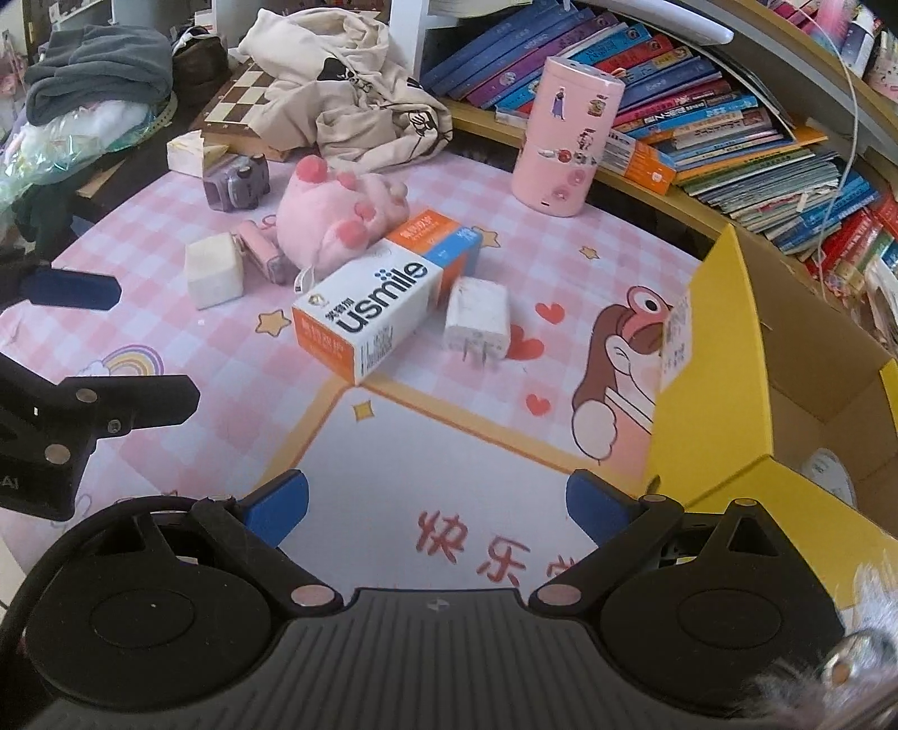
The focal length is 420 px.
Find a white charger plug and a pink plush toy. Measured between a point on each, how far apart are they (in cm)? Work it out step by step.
White charger plug: at (477, 322), depth ≈ 27.2 cm
Pink plush toy: at (334, 219), depth ≈ 26.5 cm
Difference in the image plane ≈ 11.9 cm
Depth difference = 27.2 - 26.5 = 0.7 cm
Distance = sqrt(difference in the image plane^2 + depth difference^2) = sqrt(11.9^2 + 0.7^2) = 11.9 cm
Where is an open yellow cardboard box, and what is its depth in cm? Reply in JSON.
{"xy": [724, 393], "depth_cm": 18.4}
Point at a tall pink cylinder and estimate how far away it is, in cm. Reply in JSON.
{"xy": [570, 137], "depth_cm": 34.4}
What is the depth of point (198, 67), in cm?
38.2
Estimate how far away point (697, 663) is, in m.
0.04
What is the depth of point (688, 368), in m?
0.25
